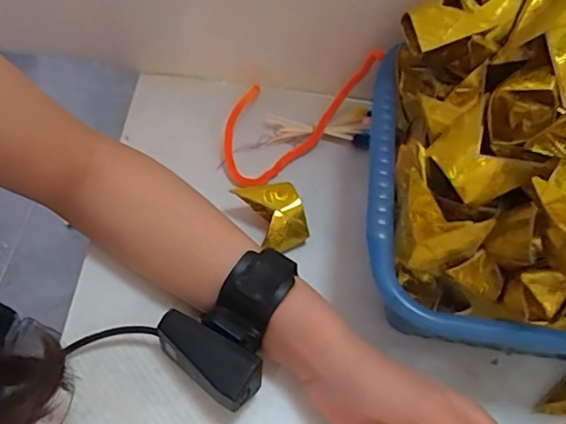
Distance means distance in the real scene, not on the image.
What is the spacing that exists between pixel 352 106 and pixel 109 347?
293mm

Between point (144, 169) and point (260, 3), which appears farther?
point (260, 3)

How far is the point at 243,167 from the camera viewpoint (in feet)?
1.441

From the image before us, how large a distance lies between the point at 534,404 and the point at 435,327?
127 millimetres

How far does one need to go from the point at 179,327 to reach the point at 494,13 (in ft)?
0.911

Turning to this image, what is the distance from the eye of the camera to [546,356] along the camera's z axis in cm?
37.0

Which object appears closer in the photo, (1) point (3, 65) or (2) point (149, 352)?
(1) point (3, 65)

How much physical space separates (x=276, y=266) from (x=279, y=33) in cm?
22.7

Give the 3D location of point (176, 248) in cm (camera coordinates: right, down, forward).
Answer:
(-6.9, 2.5, 34.0)

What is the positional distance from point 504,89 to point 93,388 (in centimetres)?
31.1

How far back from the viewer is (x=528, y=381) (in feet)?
1.198

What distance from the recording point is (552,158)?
30.5cm

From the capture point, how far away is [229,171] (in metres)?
0.433

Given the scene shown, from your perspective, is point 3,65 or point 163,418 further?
point 163,418

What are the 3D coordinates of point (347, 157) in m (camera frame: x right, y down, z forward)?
(0.054, -0.045, 0.463)

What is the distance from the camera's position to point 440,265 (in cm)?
30.7

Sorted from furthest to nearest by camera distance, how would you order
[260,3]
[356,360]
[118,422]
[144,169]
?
[260,3] > [144,169] > [118,422] > [356,360]

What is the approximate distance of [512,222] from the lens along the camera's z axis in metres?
0.302

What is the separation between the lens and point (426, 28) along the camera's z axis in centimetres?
36.2

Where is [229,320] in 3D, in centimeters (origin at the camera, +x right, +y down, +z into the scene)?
(-3.4, 6.9, 33.0)

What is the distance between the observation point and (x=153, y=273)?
1.154 feet

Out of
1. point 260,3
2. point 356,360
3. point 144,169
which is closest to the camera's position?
point 356,360

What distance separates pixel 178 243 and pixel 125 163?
6.5cm
